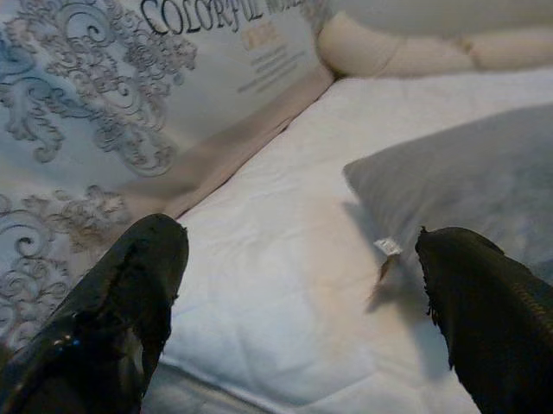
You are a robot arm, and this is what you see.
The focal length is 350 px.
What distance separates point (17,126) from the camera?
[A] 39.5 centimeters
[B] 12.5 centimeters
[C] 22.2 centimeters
A
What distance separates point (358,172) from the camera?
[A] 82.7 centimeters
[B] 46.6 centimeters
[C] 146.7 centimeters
B
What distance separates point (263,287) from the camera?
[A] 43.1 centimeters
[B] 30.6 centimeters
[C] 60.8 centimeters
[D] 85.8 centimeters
A
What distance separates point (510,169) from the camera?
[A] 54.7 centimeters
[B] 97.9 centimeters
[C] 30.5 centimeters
C
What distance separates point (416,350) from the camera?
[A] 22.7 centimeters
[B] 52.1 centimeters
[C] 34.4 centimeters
C
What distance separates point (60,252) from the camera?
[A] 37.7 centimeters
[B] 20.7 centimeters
A
